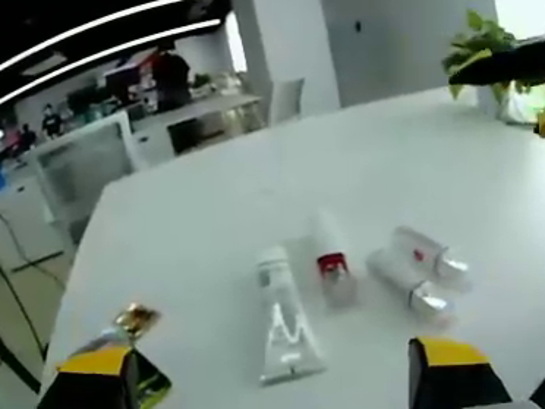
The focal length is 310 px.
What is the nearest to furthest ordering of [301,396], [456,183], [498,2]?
[301,396] < [456,183] < [498,2]

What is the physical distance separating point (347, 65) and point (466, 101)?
265.4 centimetres

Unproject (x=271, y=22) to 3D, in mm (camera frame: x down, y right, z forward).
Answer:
(-1686, -10, 2542)

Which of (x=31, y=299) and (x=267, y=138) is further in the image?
(x=31, y=299)

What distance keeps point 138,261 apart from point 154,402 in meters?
0.298

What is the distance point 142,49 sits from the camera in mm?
4897

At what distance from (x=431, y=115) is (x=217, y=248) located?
90.5cm

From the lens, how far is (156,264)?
48.3 cm

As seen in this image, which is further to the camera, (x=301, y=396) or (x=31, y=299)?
(x=31, y=299)

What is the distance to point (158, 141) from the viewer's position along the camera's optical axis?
7.552ft

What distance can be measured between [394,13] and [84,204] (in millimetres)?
3068

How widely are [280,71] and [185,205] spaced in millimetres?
2445

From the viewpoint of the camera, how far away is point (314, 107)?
3.010m

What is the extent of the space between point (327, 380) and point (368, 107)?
1192 mm

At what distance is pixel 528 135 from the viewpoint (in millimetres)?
646

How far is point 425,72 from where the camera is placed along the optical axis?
98.69 inches

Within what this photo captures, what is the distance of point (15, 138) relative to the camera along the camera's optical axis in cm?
407.4

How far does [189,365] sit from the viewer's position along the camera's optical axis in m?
0.289

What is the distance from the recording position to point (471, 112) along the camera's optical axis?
943mm

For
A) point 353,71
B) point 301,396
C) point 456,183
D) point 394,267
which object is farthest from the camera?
point 353,71

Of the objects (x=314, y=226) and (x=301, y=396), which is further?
(x=314, y=226)

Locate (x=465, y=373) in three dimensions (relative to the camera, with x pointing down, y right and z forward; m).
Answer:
(0.053, 0.061, 0.073)

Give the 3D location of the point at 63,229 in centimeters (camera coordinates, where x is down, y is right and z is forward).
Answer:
(10.3, -86.1, 107.1)
